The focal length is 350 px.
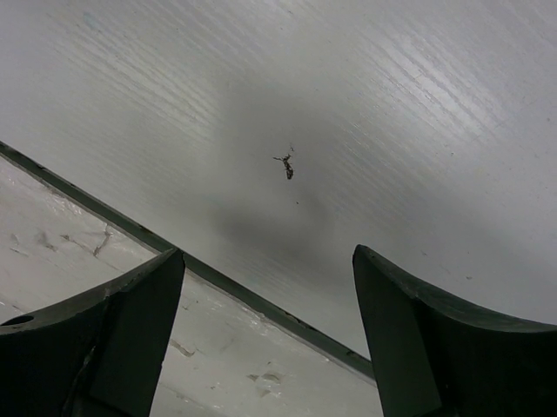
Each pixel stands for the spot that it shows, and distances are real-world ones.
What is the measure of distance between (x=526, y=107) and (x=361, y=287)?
106 mm

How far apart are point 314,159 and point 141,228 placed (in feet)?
0.322

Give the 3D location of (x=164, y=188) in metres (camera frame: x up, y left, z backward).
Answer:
(0.011, 0.058, -0.171)

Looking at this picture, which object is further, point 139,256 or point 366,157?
point 139,256

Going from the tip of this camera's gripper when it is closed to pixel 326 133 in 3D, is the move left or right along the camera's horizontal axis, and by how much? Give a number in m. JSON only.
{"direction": "right", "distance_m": 0.026}

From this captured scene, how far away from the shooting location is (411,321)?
0.283 ft

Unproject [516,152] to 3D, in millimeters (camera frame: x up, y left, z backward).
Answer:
(27, -108, -155)

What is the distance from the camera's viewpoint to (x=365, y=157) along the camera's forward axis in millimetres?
160

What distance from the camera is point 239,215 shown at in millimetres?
174

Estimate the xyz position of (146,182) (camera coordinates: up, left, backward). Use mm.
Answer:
(14, 66, -170)

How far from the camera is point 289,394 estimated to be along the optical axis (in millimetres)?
220

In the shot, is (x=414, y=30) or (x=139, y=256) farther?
(x=139, y=256)

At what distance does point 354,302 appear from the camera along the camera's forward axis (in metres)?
0.192

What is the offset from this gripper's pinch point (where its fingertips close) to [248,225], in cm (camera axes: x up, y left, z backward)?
(1.2, 1.1, -2.8)

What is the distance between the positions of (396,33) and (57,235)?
0.192 metres

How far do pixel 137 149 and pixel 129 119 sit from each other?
0.014m

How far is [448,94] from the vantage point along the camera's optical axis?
14.7 cm

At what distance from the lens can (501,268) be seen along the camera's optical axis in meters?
0.179

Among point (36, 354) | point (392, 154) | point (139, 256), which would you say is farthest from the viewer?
point (139, 256)

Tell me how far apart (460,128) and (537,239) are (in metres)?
0.074

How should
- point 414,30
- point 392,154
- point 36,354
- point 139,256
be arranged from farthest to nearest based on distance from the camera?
point 139,256
point 392,154
point 414,30
point 36,354

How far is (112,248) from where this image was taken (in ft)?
0.605

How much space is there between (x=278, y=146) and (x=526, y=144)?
112 mm

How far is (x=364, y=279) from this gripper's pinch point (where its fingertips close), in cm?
4.1

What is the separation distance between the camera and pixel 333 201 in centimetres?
16.9

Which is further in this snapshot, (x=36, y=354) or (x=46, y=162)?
(x=46, y=162)

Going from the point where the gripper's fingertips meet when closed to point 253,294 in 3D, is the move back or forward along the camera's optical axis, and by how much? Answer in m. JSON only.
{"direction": "forward", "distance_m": 0.046}
